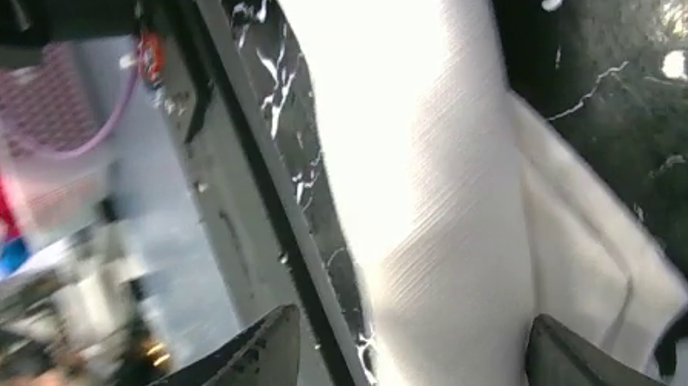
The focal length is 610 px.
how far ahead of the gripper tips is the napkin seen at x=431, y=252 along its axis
7 mm
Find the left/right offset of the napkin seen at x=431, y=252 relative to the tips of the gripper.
right by 6 mm
